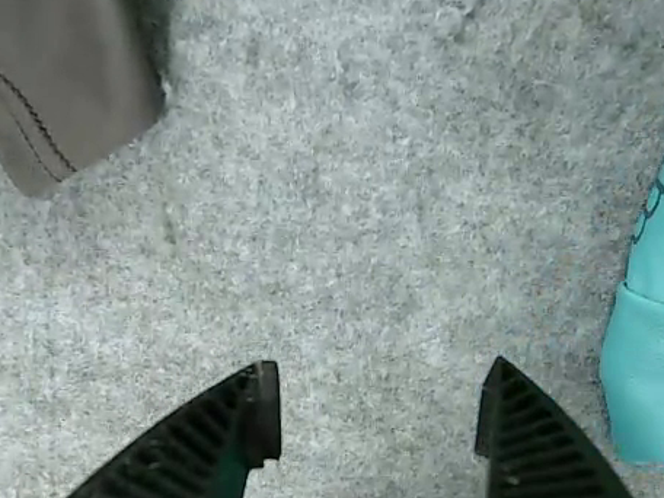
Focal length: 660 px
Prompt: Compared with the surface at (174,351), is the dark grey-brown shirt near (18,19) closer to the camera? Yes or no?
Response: Yes.

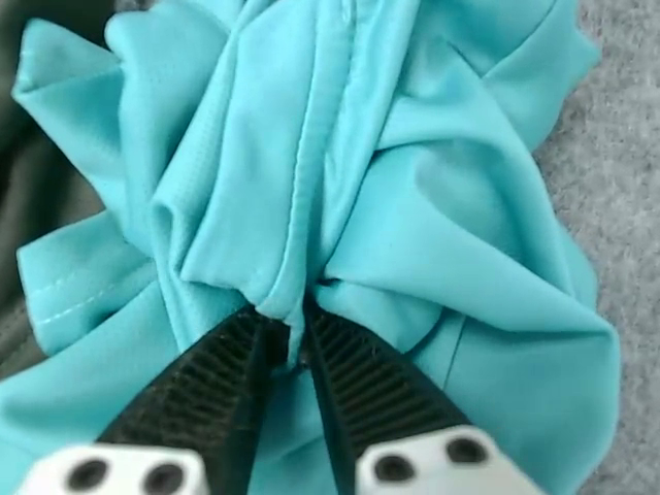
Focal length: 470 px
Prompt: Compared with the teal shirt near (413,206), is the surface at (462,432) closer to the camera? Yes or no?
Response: Yes.

